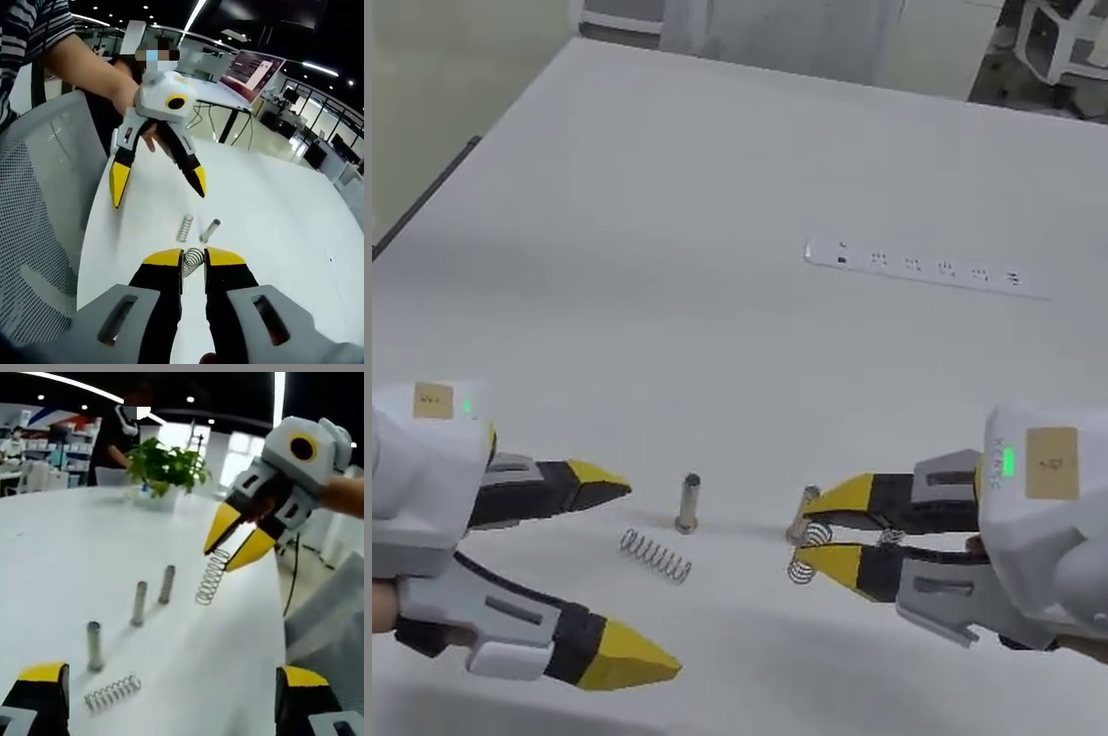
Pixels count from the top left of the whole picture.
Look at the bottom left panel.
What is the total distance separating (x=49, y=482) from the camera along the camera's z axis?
7.545 feet

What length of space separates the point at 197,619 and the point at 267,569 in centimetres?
33.3

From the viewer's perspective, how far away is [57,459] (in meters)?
3.16

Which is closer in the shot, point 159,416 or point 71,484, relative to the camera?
point 71,484

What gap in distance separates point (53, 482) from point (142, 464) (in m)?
2.25

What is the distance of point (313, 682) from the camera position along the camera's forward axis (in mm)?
73

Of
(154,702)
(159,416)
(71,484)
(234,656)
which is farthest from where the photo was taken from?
(159,416)

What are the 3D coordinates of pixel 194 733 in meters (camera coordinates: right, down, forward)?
(0.012, 0.150, 0.129)

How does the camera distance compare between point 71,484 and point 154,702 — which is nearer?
point 154,702

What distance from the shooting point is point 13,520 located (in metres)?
0.48

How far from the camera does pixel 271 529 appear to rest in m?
0.17

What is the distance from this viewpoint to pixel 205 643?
0.789 ft

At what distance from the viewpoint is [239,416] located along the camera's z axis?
147.65 inches

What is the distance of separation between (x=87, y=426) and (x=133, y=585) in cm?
531.8

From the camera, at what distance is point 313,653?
0.24 metres

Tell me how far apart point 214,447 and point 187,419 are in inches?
39.32

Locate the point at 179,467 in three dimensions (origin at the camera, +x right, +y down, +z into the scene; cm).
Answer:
(-1.2, -37.0, 84.8)

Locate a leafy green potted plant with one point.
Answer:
(166, 468)
